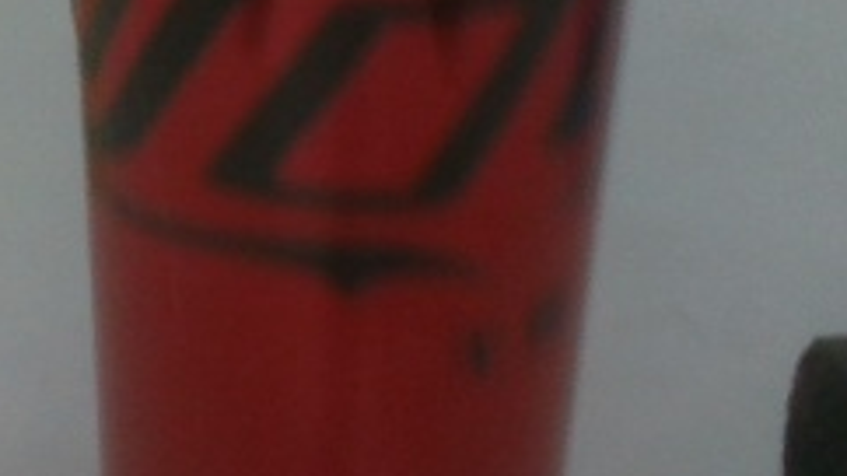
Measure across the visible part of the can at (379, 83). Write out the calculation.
Actual size ≈ 5.7 cm
Opposite edges: (82, 83), (610, 83)
Size in pixels = 610 − 82 = 528 px
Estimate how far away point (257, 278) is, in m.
0.160
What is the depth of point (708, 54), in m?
0.381
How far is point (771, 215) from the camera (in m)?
0.323
